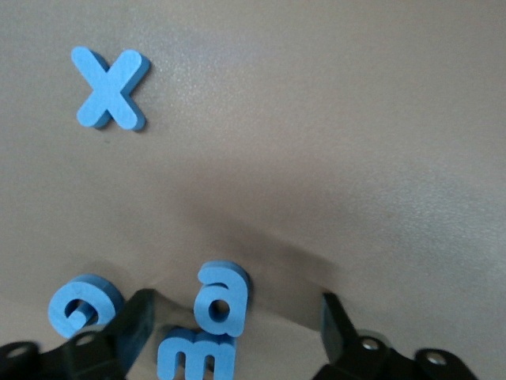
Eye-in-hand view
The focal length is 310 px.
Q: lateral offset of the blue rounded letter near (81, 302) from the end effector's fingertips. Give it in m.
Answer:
0.074 meters left
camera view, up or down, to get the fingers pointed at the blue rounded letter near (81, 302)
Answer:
up
